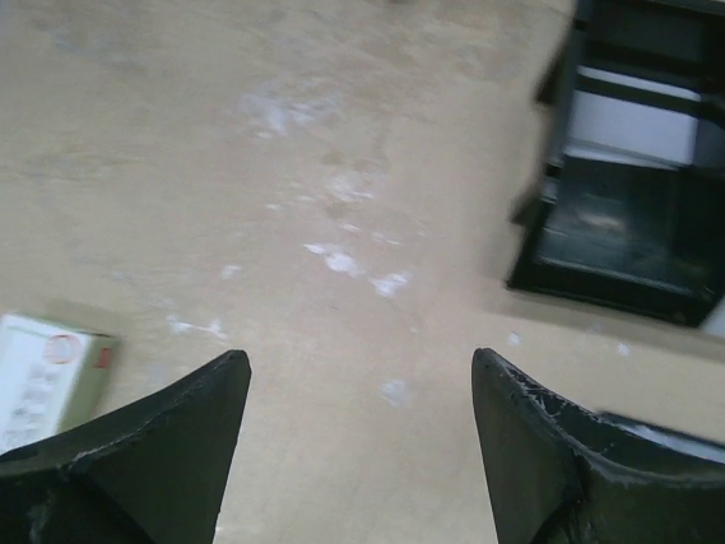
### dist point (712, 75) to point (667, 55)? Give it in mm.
Straight line: 35 millimetres.

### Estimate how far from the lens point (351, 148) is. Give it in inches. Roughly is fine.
Estimated at 14 inches.

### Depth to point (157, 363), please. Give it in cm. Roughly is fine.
About 33 centimetres from the camera.

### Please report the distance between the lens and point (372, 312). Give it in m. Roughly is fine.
Roughly 0.32 metres from the viewpoint.

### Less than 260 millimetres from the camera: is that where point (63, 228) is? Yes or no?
No.

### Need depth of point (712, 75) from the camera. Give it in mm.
Its depth is about 311 millimetres.

